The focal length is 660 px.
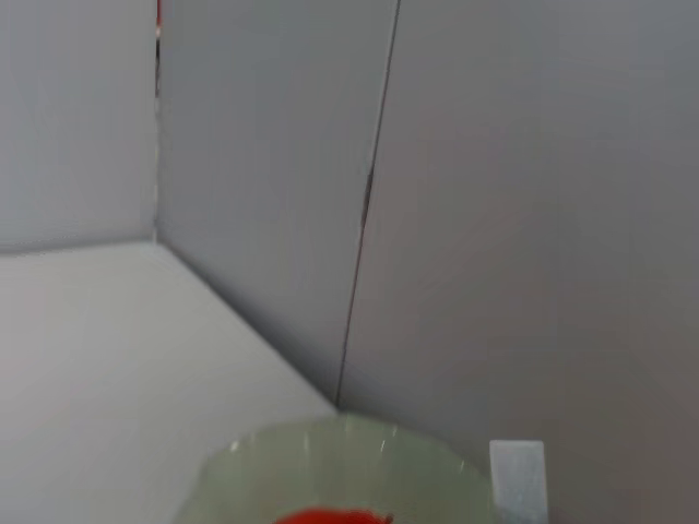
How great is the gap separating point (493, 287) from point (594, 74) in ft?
0.517

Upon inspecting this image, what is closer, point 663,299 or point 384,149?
point 663,299

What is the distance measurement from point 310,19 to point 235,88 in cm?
14.3

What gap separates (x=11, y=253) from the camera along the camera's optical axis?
0.794m

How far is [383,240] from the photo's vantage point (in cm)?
55.3

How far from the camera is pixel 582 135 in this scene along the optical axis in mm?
402

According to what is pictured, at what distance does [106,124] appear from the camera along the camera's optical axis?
2.632ft

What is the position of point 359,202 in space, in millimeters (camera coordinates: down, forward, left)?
(-53, 568, -3)

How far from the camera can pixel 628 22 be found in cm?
37.2

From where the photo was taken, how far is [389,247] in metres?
0.550

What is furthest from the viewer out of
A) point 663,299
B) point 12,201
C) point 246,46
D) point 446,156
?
point 12,201

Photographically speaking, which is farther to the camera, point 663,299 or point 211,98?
point 211,98

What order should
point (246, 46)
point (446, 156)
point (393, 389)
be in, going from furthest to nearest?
1. point (246, 46)
2. point (393, 389)
3. point (446, 156)

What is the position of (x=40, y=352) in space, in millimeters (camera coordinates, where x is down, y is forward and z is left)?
(80, 609, 288)

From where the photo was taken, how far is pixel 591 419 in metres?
0.430

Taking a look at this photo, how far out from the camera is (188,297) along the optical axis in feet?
2.441

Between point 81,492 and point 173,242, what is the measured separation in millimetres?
445

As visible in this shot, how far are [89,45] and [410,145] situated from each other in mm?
447

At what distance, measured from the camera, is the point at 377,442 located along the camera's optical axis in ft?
1.594

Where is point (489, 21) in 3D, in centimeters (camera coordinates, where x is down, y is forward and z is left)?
(-16.0, 43.9, -8.8)

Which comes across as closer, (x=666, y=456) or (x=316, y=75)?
(x=666, y=456)

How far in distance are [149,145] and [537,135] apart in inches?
22.51

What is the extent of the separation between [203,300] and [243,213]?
110 millimetres
